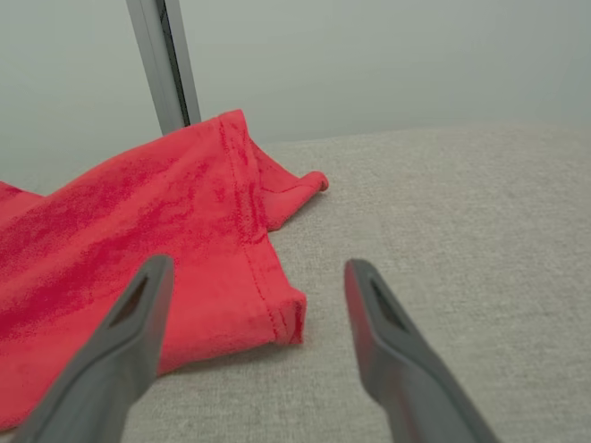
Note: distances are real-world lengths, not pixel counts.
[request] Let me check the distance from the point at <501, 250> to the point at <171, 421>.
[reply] 19.1 cm
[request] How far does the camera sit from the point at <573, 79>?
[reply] 65.2 cm
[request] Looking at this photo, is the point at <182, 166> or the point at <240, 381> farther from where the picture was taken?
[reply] The point at <182, 166>
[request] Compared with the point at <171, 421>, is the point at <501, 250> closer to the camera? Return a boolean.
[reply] False
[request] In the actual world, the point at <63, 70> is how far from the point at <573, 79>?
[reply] 72.2 cm
